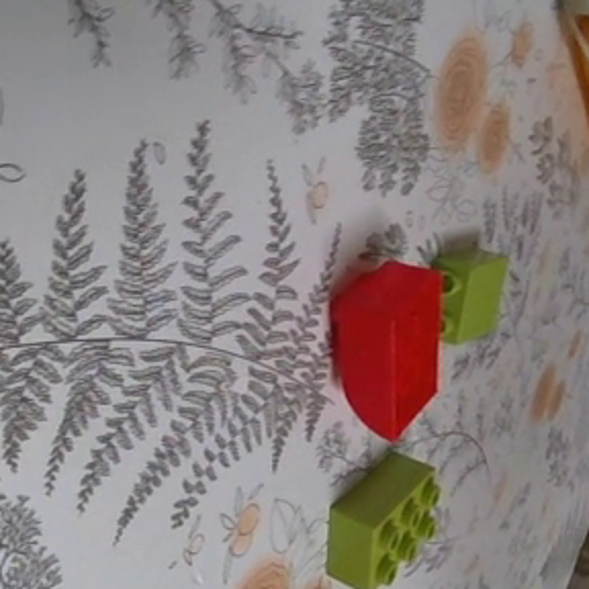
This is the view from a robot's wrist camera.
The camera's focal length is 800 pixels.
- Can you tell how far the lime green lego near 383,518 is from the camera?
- 0.283 m
